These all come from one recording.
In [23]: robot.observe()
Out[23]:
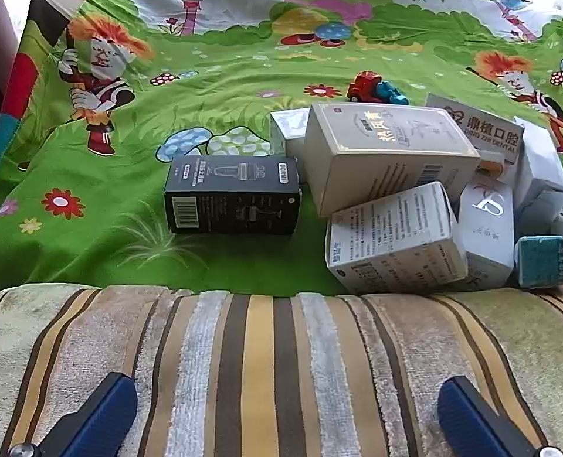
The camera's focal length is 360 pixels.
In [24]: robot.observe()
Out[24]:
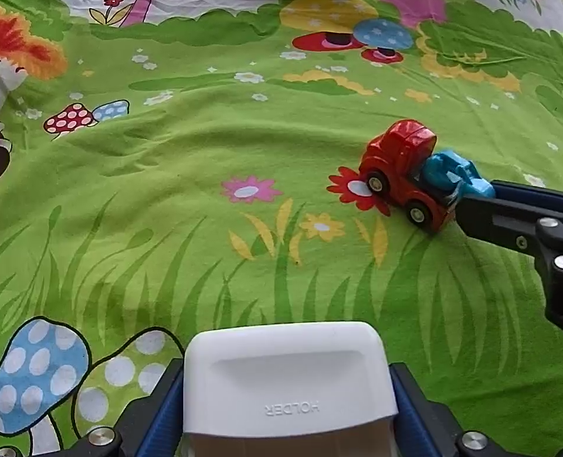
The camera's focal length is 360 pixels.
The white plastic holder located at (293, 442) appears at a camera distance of 0.090m.
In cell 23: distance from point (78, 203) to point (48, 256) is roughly 0.056m
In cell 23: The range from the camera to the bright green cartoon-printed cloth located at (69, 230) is 0.226m.
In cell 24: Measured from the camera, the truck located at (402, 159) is 0.154m away.
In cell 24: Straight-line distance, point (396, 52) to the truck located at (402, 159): 0.191m.
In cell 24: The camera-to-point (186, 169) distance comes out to 0.181m.
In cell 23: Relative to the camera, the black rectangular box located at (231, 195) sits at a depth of 0.215m.
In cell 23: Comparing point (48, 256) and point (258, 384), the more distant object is point (48, 256).
